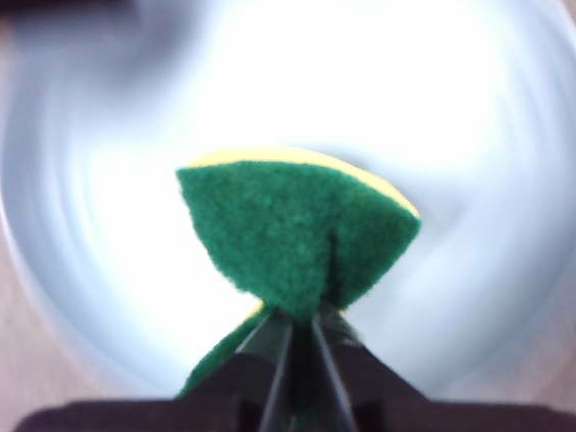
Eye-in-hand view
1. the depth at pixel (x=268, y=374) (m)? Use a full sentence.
Pixel (x=268, y=374) lies at roughly 0.088 m from the camera.
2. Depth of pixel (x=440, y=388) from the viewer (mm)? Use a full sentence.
The depth of pixel (x=440, y=388) is 233 mm.
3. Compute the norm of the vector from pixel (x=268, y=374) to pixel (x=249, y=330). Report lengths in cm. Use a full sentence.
As the crow flies, pixel (x=268, y=374) to pixel (x=249, y=330) is 4.7 cm.
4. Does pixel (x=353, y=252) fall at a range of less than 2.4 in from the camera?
No
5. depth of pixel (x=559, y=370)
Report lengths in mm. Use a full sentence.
Pixel (x=559, y=370) sits 229 mm from the camera.
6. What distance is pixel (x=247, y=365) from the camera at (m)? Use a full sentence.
The camera is separated from pixel (x=247, y=365) by 0.091 m.
